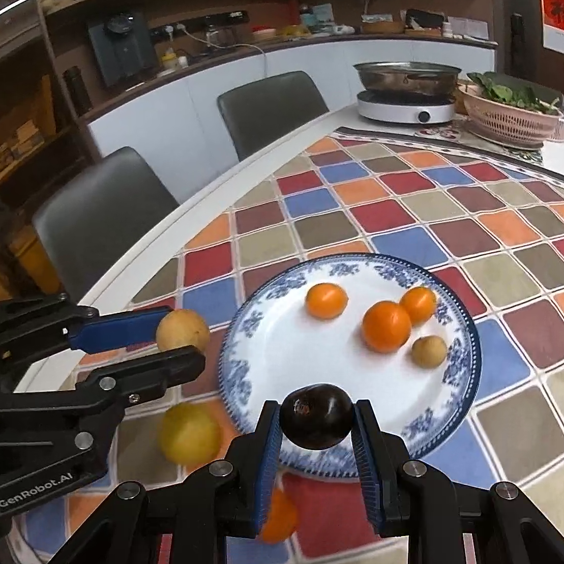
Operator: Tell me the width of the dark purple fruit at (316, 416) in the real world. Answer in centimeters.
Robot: 2.6 centimetres
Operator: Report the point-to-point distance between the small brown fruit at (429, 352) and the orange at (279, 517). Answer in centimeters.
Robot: 15.6 centimetres
